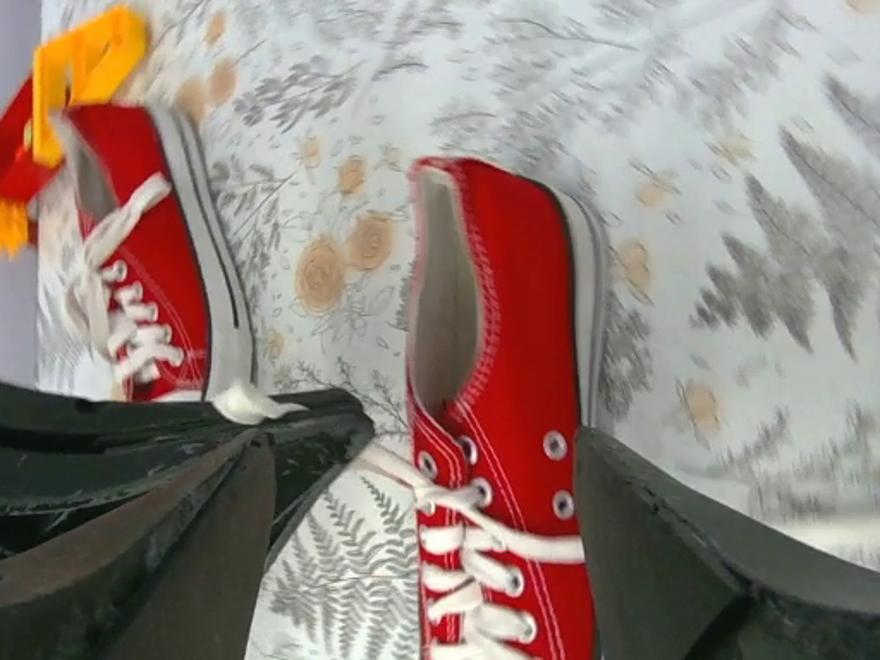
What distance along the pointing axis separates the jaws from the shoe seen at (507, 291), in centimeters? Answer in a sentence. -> Projected onto the approach axis, the distance from the fingertips to the shoe seen at (507, 291) comes to 9.7 centimeters.
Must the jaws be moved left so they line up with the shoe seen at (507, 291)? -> no
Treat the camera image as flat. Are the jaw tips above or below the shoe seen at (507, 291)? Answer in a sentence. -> The jaw tips appear below the shoe seen at (507, 291) in the camera image.
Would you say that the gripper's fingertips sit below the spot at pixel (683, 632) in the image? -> No.
